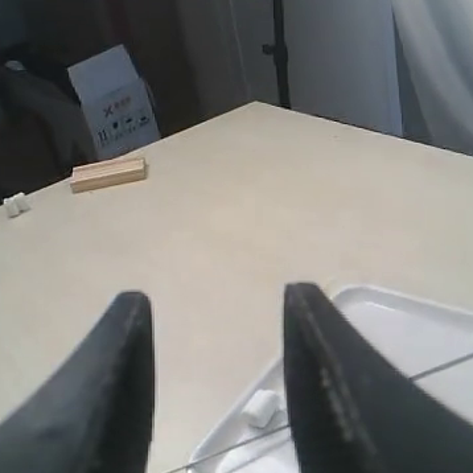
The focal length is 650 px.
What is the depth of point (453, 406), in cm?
47.5
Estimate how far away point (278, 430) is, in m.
0.485
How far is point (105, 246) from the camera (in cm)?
79.2
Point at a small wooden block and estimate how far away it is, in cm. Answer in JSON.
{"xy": [111, 173], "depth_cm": 94.9}
